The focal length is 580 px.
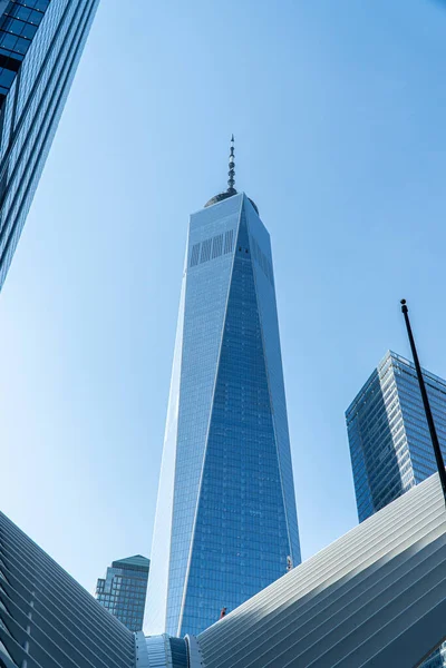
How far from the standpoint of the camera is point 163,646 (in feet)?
101

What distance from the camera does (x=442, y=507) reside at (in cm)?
2281

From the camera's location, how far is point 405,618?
1459 centimetres

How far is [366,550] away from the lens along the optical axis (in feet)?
78.4

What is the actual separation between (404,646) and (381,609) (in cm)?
298

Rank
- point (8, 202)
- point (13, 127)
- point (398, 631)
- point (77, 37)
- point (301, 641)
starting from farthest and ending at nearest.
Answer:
point (77, 37), point (8, 202), point (13, 127), point (301, 641), point (398, 631)

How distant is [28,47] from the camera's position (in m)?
37.6

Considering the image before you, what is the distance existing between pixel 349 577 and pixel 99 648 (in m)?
10.5

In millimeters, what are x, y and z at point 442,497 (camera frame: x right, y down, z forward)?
(9348, 6970, 24641)

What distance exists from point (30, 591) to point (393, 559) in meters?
14.0

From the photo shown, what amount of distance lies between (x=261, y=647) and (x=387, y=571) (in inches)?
234

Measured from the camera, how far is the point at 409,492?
33.4 meters

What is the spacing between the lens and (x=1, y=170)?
39031 mm

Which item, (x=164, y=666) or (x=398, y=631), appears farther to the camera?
(x=164, y=666)

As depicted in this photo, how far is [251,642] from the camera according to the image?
2316 cm

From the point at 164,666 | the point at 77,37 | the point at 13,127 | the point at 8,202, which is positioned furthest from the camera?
the point at 77,37

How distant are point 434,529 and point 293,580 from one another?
11.9 metres

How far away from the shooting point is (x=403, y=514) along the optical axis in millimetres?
26500

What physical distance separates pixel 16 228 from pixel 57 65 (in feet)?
59.0

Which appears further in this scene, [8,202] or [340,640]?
[8,202]

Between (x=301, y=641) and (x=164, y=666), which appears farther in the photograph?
(x=164, y=666)

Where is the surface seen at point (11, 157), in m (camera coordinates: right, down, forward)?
(-15.71, -13.14, 42.94)

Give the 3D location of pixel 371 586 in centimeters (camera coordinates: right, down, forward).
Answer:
(489, 830, 1898)
